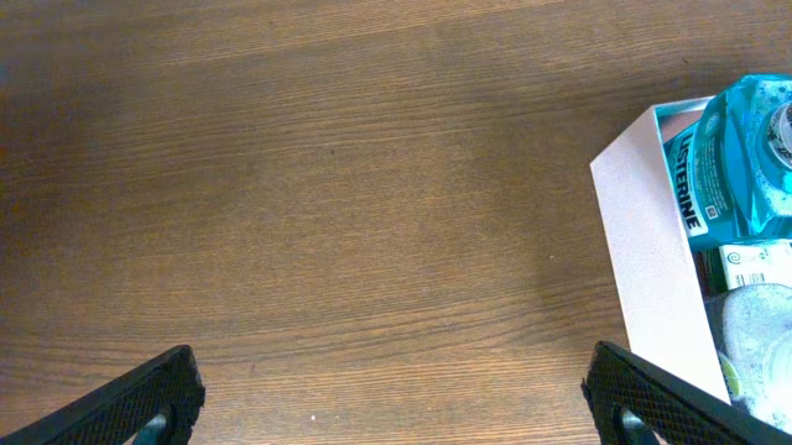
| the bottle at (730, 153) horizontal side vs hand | Right. |
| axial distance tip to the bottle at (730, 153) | 0.11 m. |
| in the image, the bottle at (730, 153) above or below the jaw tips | Above. |
